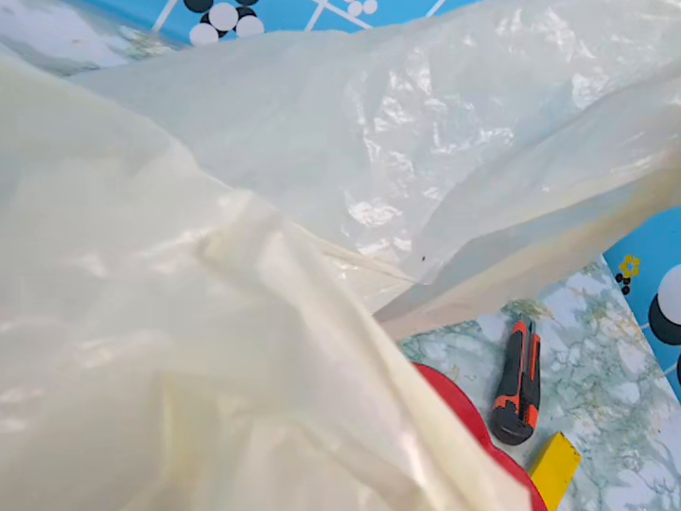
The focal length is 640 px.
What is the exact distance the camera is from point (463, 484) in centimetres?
6.4

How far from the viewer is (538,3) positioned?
0.536ft

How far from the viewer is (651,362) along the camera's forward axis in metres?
0.724

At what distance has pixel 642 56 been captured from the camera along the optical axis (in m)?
0.158

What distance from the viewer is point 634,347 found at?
726 millimetres

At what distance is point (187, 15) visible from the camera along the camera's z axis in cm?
58.9

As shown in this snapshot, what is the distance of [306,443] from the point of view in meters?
0.069

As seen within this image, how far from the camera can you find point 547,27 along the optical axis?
0.532ft

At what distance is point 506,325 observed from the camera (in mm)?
596
